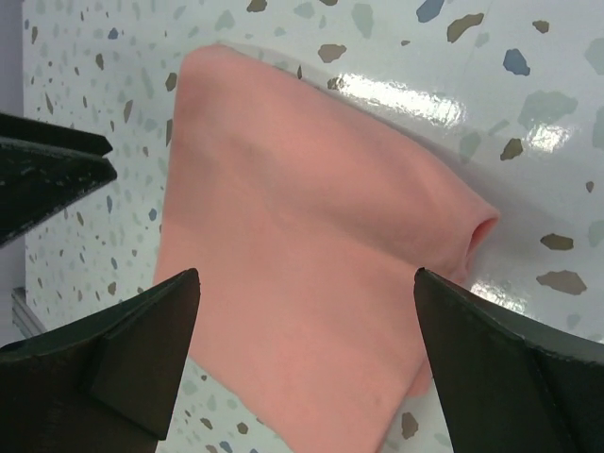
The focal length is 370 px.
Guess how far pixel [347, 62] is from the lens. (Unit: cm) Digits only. 23.6
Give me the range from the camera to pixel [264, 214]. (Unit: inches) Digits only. 10.5
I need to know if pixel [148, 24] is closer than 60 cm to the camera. Yes
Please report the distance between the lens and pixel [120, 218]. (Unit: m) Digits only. 0.427
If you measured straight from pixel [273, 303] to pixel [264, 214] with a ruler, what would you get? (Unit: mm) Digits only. 67
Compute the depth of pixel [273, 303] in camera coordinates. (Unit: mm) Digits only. 277
